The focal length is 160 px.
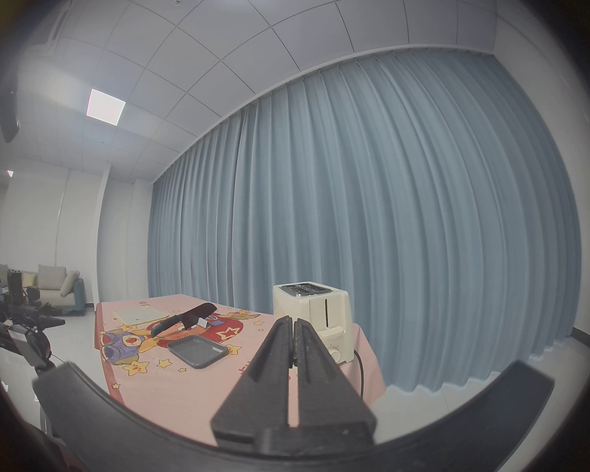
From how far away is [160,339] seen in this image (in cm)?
35.0

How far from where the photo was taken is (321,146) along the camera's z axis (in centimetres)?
119.9

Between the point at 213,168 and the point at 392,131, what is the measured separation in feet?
6.25

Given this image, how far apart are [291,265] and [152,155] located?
3.32 metres

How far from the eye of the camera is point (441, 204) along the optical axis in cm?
75.3

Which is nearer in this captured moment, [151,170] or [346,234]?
[346,234]

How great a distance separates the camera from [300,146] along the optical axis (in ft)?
4.20

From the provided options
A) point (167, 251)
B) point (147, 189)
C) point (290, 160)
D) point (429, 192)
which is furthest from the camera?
point (147, 189)

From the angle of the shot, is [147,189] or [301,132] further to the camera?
[147,189]

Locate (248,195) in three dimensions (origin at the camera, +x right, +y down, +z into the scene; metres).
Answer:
(-0.447, -0.384, 1.498)

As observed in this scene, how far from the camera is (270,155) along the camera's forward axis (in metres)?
1.35

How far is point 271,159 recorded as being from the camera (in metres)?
1.35

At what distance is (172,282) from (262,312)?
1.80 meters

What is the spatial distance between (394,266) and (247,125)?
2006 millimetres

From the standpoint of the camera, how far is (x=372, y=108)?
0.98 m

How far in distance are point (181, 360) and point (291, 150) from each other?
56.57 inches

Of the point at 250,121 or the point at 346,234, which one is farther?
the point at 250,121

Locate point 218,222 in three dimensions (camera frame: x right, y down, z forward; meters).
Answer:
(-0.791, -0.139, 1.583)

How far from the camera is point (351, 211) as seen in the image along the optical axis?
1007 mm

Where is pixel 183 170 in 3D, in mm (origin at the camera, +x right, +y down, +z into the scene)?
(-1860, -1092, 2277)

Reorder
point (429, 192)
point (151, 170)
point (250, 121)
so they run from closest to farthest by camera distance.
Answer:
point (429, 192) → point (250, 121) → point (151, 170)

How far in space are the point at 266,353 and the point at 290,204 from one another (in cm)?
117.8

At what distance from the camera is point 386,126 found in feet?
3.05
